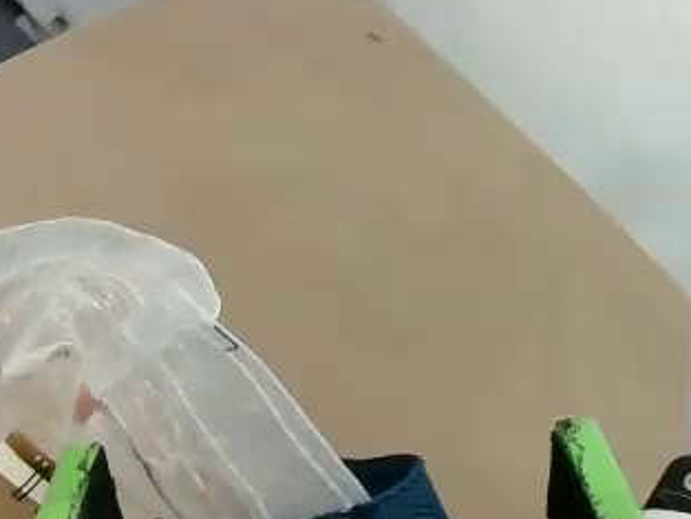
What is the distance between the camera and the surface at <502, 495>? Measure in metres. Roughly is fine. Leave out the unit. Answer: 0.50
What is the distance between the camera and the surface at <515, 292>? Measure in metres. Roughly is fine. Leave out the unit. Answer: 0.64
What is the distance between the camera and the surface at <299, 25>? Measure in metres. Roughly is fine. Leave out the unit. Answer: 0.69
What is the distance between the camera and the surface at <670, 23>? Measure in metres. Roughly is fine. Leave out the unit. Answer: 1.26
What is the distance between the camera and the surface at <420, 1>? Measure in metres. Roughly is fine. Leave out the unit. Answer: 1.44
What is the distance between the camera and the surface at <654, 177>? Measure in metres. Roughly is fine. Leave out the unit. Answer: 1.43
